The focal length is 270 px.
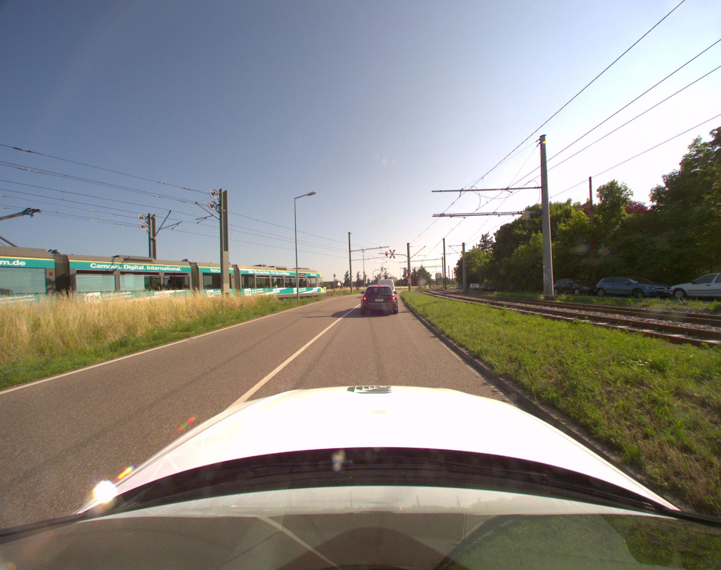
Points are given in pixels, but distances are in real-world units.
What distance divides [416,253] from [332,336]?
113 feet

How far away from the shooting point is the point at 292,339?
7457mm

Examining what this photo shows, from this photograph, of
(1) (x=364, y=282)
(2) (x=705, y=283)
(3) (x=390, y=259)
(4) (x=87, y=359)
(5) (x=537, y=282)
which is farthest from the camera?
(1) (x=364, y=282)

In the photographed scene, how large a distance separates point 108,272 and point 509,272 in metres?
43.1

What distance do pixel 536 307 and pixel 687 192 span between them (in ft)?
67.0

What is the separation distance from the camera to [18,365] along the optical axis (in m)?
5.24

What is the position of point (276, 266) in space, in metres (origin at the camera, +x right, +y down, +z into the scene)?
(-9.08, -1.68, 27.64)

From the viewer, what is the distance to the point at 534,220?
39.9 meters

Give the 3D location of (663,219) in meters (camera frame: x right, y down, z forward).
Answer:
(22.11, -4.70, 20.04)

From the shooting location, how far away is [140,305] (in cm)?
981

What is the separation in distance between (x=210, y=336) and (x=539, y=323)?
9180mm

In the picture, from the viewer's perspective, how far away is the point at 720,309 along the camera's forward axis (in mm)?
8789

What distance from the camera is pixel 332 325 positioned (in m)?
10.1

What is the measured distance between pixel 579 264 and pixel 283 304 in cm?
2700

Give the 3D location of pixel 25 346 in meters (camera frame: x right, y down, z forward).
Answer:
(-7.61, 1.39, 6.03)

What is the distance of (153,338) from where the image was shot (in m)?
7.88

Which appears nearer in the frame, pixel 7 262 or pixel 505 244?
pixel 7 262

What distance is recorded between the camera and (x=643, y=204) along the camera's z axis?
89.8 feet

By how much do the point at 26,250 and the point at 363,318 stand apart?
16839 millimetres

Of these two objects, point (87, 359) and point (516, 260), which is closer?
point (87, 359)

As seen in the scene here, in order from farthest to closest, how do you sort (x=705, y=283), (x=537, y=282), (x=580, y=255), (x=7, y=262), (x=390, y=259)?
(x=390, y=259)
(x=537, y=282)
(x=580, y=255)
(x=705, y=283)
(x=7, y=262)

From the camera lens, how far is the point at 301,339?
7.48m
